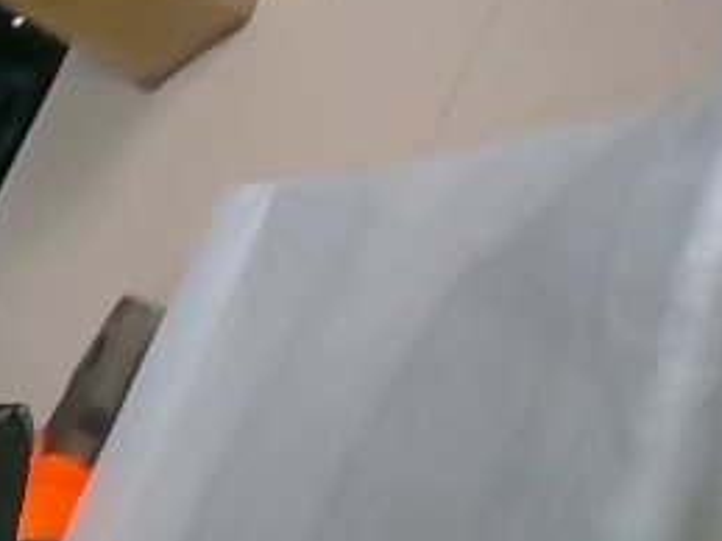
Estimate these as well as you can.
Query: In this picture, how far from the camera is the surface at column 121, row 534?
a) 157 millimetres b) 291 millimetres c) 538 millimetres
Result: b
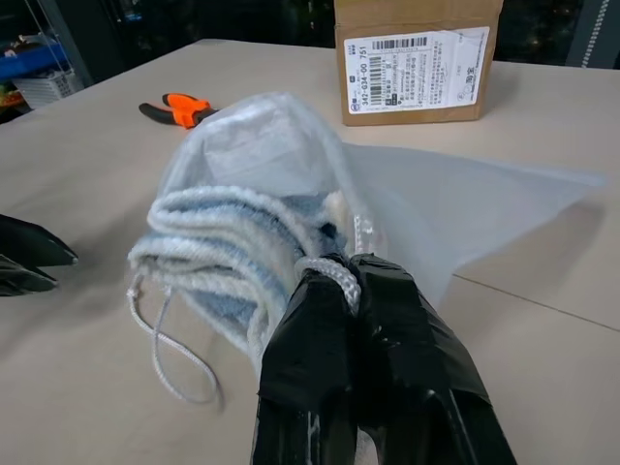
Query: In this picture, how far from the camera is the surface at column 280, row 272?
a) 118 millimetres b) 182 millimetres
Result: a
